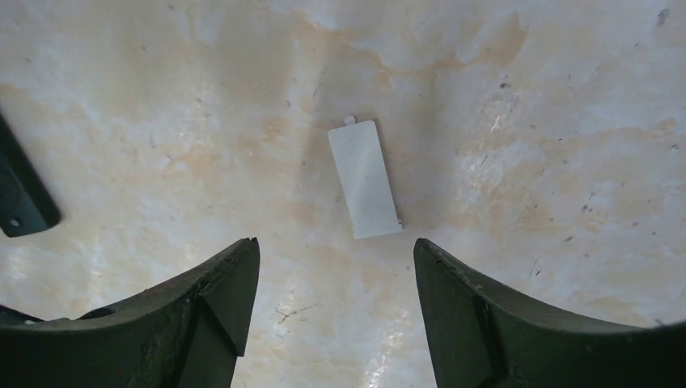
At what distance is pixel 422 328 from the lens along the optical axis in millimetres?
213

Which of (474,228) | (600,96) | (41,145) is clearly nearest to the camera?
(600,96)

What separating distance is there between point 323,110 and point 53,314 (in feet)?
0.880

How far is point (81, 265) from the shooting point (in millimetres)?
240

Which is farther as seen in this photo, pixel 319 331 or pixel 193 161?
pixel 319 331

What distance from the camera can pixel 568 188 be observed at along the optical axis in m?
0.166

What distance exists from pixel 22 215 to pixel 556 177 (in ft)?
1.002

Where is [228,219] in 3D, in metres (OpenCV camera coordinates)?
(-0.067, 0.014, 0.205)

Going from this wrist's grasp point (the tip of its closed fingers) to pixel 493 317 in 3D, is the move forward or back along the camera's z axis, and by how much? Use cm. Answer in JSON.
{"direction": "back", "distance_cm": 7.7}

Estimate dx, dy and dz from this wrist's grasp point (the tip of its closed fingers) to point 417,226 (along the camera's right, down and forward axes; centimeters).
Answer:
(4.3, -0.4, 3.8)

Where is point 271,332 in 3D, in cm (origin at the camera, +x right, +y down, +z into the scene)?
(-4.8, 9.2, 23.5)

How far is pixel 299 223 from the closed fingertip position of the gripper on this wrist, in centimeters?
5.3

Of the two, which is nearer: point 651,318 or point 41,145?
point 651,318

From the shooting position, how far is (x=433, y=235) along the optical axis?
18.7 centimetres

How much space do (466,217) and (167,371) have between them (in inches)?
5.91

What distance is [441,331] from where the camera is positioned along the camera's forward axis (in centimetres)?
10.8

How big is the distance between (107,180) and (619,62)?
0.269 metres

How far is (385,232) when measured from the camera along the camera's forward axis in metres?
0.191

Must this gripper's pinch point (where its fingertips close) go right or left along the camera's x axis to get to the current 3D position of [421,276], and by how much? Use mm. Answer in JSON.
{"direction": "right", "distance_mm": 35}

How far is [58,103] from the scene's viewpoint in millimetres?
194

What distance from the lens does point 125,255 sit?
23.0cm

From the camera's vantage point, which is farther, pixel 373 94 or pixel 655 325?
pixel 655 325

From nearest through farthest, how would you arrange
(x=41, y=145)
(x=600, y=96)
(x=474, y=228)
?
(x=600, y=96), (x=474, y=228), (x=41, y=145)

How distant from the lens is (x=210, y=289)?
93mm

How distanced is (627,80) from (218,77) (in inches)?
7.24

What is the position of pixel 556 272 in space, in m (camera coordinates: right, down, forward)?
(0.113, 0.041, 0.184)

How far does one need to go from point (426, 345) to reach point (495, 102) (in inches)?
5.88
